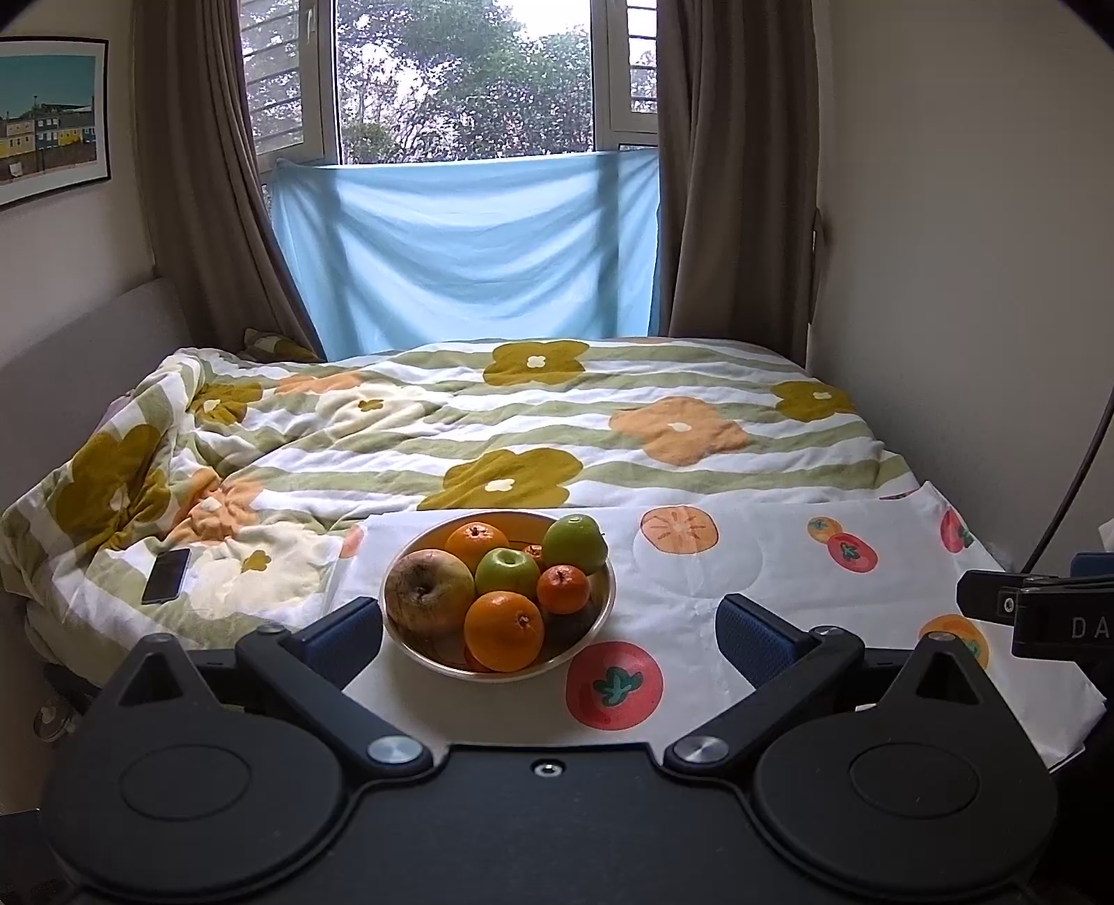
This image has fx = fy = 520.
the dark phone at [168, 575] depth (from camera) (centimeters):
71.7
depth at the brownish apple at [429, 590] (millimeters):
387
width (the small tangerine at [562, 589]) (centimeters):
4.0
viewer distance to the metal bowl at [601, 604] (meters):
0.415
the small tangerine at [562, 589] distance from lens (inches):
14.7
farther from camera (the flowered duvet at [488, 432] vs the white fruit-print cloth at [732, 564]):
flowered duvet
